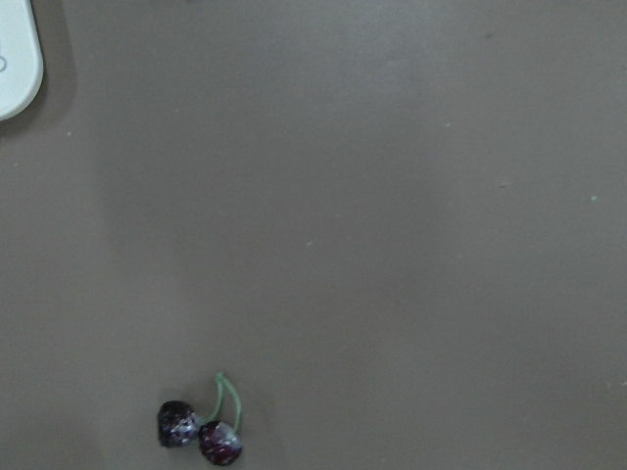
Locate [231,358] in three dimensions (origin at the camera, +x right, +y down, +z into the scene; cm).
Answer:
(-5.3, 7.9, 28.7)

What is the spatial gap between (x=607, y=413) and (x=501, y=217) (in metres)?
0.13

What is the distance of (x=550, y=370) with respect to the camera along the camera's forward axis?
0.27m

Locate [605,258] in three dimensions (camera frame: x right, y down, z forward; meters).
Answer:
(0.175, 0.015, 0.272)

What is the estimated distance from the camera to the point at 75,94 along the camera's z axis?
300 millimetres

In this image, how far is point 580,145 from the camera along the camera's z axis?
0.28 meters

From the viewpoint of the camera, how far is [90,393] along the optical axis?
11.55 inches

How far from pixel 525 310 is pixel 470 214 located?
6.7cm

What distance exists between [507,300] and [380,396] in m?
0.10

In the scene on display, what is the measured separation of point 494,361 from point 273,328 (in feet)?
0.45

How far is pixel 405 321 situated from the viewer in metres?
0.28

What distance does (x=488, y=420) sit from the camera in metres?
0.27

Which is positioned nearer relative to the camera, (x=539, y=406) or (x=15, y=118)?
(x=539, y=406)

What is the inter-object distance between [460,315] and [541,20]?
189 mm

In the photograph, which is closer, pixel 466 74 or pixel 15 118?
pixel 466 74

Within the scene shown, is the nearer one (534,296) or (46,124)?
(534,296)

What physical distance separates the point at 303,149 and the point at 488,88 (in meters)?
0.12

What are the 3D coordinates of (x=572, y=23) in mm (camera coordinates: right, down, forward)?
(159, -130, 278)

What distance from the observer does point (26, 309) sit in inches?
11.76

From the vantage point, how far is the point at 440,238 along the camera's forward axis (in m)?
0.28

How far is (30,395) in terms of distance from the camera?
0.973ft
